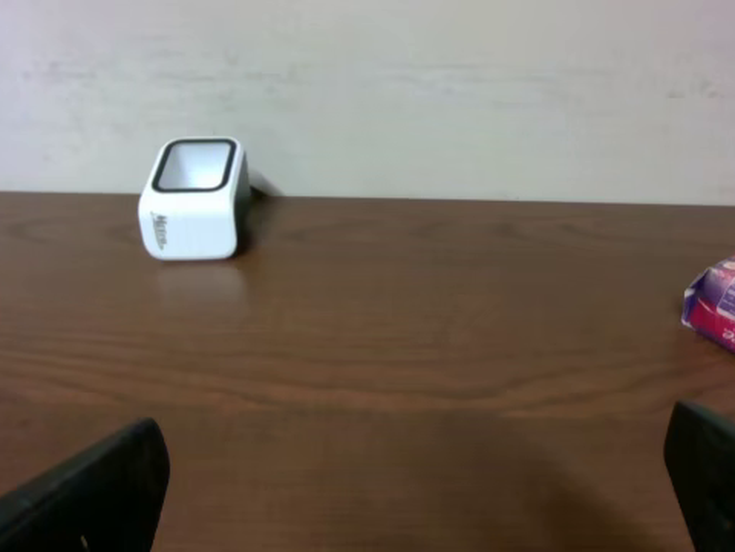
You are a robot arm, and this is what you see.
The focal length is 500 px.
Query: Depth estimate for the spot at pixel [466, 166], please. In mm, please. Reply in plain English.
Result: Relative to the camera, the spot at pixel [466, 166] sits at a depth of 582 mm.
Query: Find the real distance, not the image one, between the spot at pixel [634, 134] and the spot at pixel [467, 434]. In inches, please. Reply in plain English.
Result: The distance of the spot at pixel [634, 134] from the spot at pixel [467, 434] is about 16.9 in.
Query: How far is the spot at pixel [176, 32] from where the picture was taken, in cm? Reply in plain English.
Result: The distance from the camera to the spot at pixel [176, 32] is 54.0 cm.
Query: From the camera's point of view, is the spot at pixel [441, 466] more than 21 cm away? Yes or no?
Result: yes
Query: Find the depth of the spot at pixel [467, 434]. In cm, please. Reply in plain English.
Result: From where the picture was taken, the spot at pixel [467, 434] is about 30.2 cm away.
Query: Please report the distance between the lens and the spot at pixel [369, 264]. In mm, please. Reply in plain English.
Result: Seen from the camera, the spot at pixel [369, 264] lies at a depth of 483 mm.
